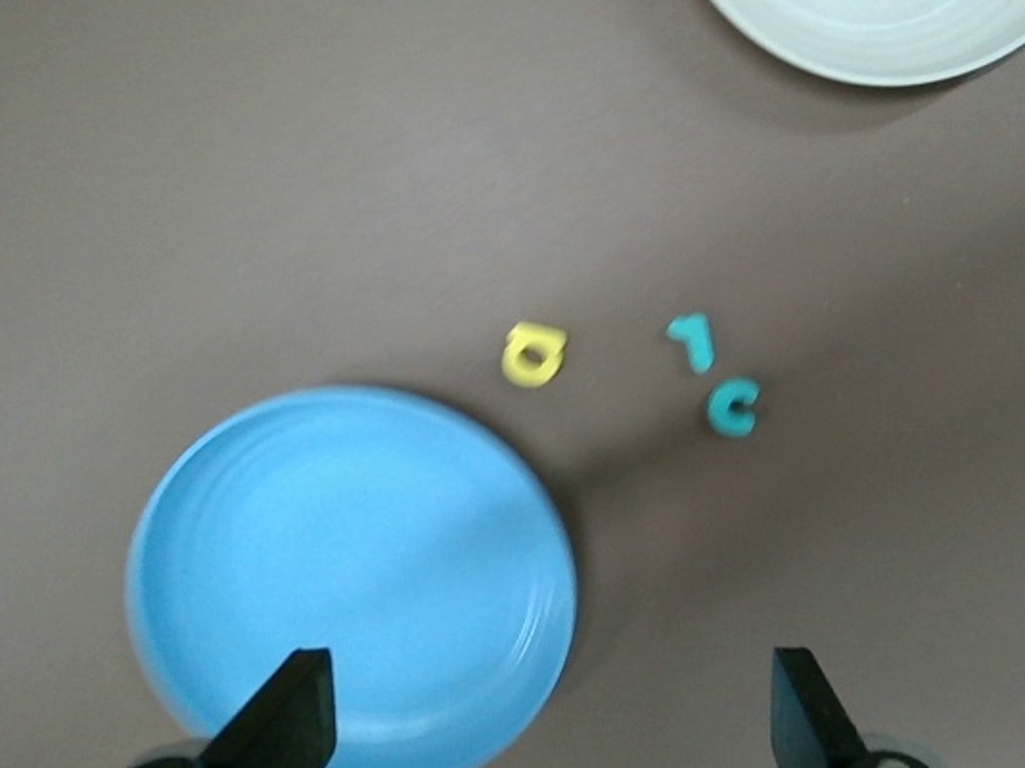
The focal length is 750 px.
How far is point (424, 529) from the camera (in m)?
0.347
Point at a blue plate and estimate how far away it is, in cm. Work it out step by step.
Position in the image: (363, 523)
Opposite edges: (157, 489), (554, 685)
Size in the image = √((554 − 157)² + (685 − 489)²) = 443 px
Real size ≈ 19.8 cm
Depth = focal length × real size ÷ size in the image = 750 × 19.8 ÷ 443 = 33.5 cm
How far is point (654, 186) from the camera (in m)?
0.330
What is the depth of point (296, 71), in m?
0.315
